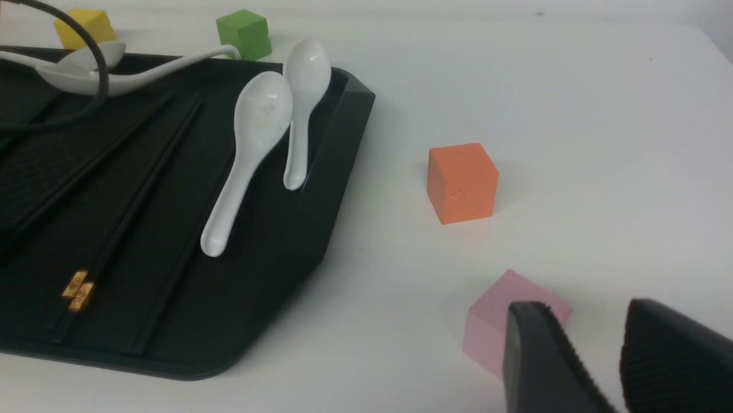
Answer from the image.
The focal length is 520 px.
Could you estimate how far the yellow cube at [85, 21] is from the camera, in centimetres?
52.7 centimetres
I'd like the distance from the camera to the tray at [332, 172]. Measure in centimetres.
35.4 centimetres
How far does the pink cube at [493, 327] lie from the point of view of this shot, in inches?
9.7 inches
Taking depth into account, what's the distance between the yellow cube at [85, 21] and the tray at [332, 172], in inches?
14.1 inches
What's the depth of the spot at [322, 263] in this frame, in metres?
0.326 metres
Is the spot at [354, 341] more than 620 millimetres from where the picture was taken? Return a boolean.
false
